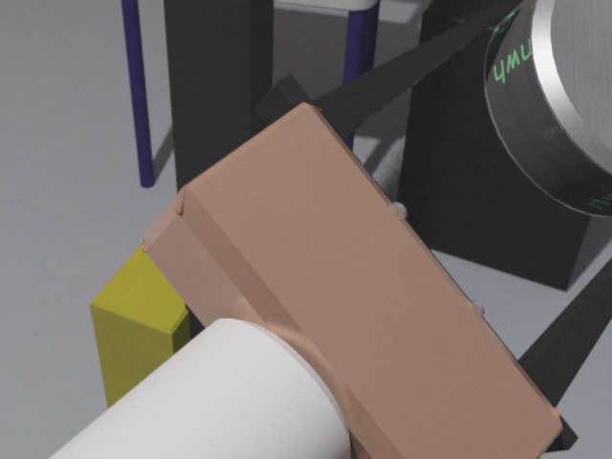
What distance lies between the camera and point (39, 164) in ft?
5.948

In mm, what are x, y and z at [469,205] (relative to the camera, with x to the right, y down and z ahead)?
(281, -42, 1574)

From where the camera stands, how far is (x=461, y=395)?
0.232 metres

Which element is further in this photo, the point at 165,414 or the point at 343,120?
the point at 343,120

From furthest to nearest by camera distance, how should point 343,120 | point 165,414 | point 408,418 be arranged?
point 343,120, point 408,418, point 165,414

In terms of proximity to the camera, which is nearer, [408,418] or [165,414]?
[165,414]

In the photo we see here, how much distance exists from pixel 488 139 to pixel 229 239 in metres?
1.303

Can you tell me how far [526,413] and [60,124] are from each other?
1791 millimetres

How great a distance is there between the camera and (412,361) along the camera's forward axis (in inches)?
9.04

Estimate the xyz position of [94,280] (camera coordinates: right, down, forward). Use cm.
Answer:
(-36.7, 8.9, 158.3)

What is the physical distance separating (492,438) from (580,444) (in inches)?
48.29

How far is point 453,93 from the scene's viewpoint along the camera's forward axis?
1.449 m

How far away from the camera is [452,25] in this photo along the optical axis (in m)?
1.376

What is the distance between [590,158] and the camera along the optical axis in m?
0.286

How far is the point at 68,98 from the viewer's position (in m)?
1.988

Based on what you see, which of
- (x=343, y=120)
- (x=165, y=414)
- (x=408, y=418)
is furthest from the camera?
(x=343, y=120)

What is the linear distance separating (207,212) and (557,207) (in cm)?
135.5

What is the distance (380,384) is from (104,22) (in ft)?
7.030

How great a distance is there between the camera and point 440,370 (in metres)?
0.232

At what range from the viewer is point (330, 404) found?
0.214 metres

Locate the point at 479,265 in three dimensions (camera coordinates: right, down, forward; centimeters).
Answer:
(31.4, 6.5, 165.0)

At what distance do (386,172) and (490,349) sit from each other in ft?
5.283

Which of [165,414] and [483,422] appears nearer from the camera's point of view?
[165,414]
